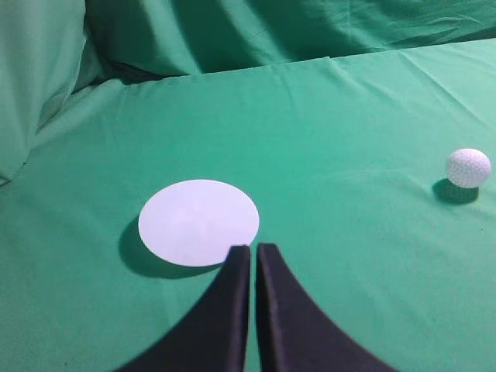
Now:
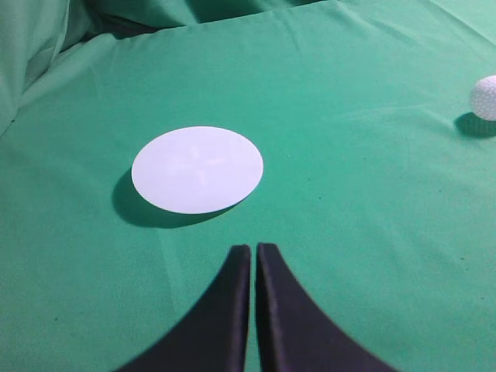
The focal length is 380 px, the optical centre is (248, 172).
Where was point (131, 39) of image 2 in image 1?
[138, 85]
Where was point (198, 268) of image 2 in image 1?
hidden
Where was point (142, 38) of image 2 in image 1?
[148, 85]
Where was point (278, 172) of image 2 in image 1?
[273, 227]
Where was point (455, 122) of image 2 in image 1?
[433, 187]
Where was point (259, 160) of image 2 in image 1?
[255, 215]
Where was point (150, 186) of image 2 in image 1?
[155, 237]
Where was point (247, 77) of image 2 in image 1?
[246, 131]
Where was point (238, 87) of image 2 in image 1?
[237, 140]
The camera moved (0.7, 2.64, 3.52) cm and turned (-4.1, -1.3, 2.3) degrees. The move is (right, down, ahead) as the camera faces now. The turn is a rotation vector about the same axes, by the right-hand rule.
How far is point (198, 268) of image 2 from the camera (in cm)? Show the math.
Same point in image 1: hidden, so can't triangulate
Depth: about 27.4 cm
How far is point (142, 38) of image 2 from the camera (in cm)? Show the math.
Same point in image 1: (148, 85)
Lens distortion: small
Corrected for the turn = (148, 85) rotated by (4.1, 1.3, -2.3) degrees = (151, 60)
Parallax in y = 60 - 38 = 22 px
Pixels from centre = 60 - 172 = -112 px
Depth = (focal length * move down - pixels from centre * move ahead) / parallax = (380 * 2.64 - (-112) * 3.52) / 22 = (1003.2 - (-394.24)) / 22 = 1397.44 / 22 = 63.5 cm
